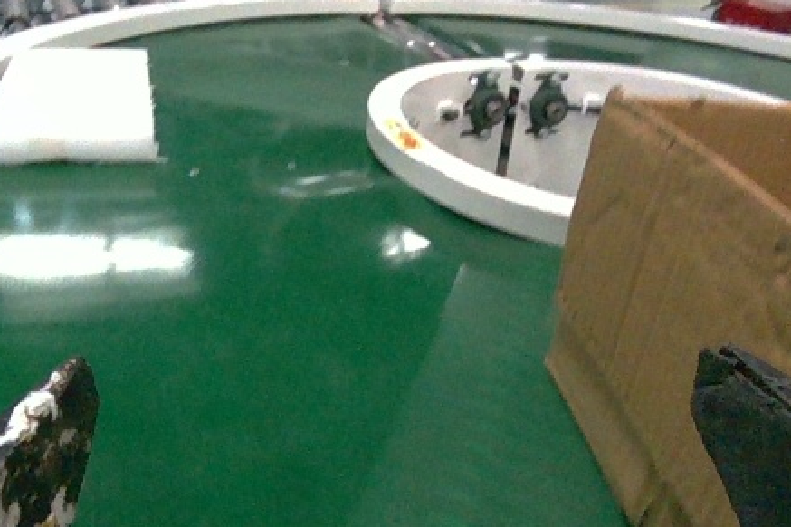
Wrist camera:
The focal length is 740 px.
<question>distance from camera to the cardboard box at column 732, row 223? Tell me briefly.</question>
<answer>Along the camera's viewing axis, the cardboard box at column 732, row 223 is 30.6 cm out.</answer>
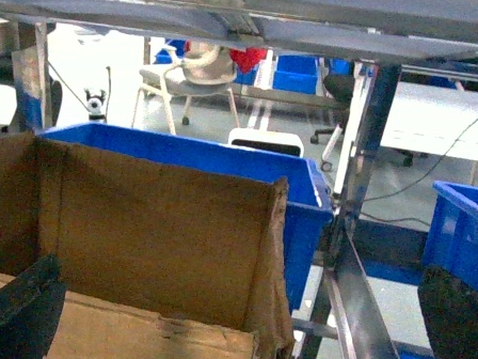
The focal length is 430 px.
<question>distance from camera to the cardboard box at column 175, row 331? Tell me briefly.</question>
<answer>Along the camera's viewing axis, the cardboard box at column 175, row 331 is 18.6 cm out.</answer>
